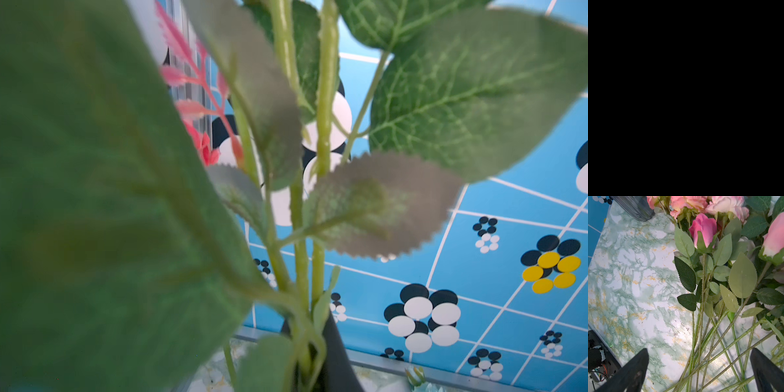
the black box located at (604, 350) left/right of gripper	left
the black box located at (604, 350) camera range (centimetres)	37.4
